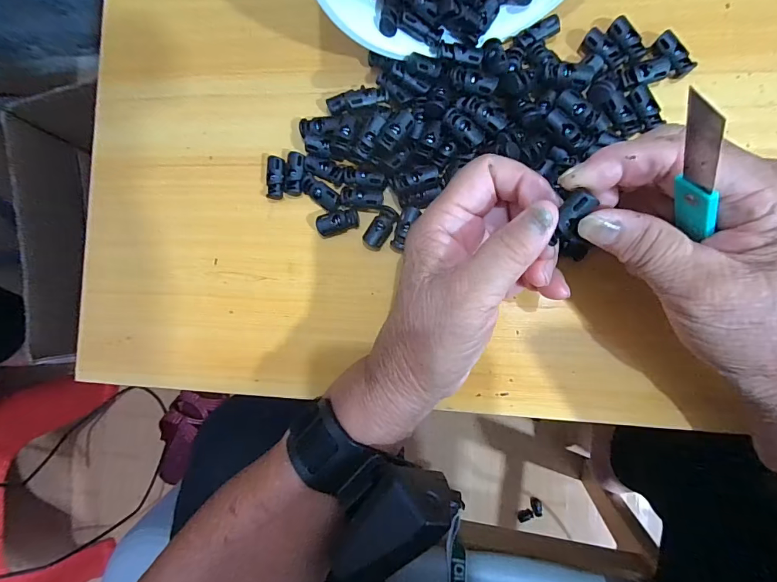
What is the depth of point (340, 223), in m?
0.259
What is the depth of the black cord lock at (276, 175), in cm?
27.1
